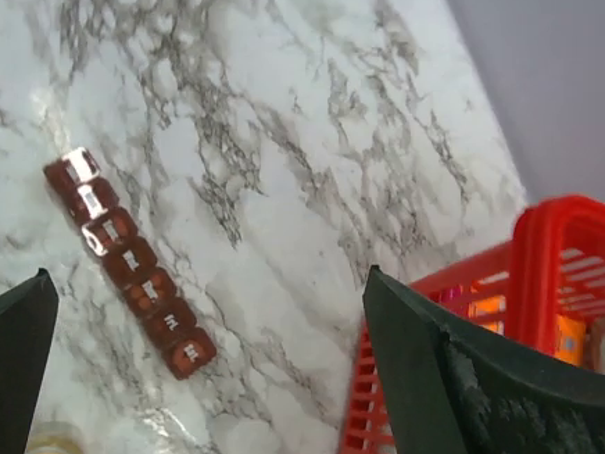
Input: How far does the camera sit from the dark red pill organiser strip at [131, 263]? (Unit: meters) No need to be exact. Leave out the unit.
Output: 0.43
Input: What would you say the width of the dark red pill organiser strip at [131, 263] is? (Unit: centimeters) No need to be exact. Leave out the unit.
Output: 4
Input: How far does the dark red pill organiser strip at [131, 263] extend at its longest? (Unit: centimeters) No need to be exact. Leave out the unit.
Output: 20
